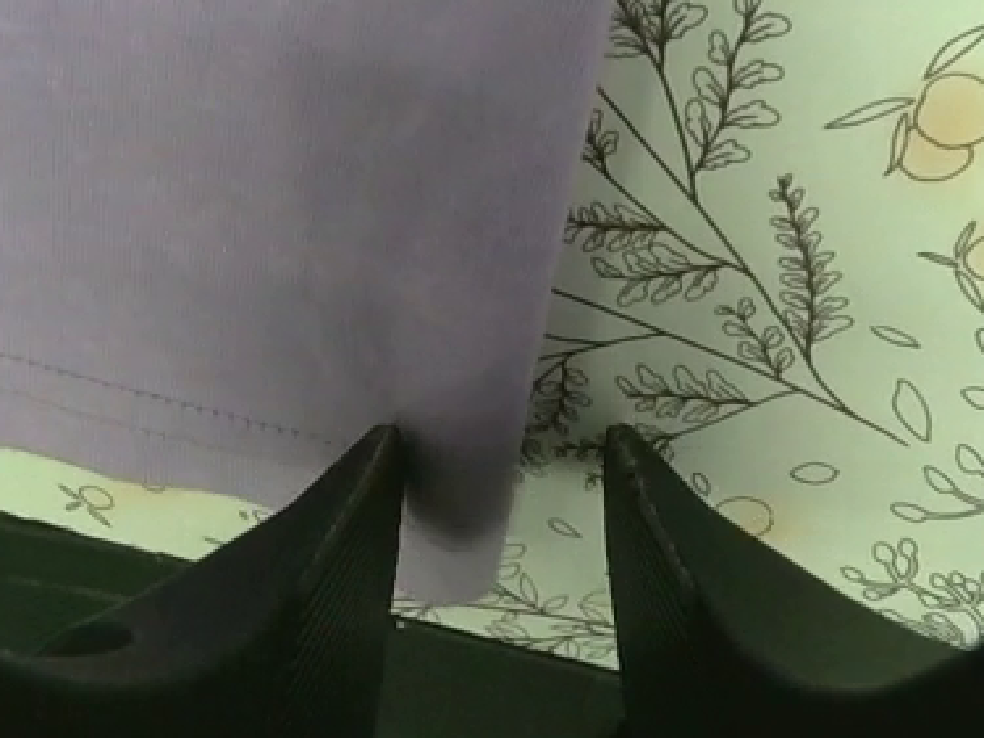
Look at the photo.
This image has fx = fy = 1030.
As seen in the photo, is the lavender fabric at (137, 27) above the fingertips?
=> yes
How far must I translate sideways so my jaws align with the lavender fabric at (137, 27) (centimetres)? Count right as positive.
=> -4.2
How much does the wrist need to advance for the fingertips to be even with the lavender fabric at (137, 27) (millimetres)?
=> 22
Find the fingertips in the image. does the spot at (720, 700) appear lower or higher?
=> lower
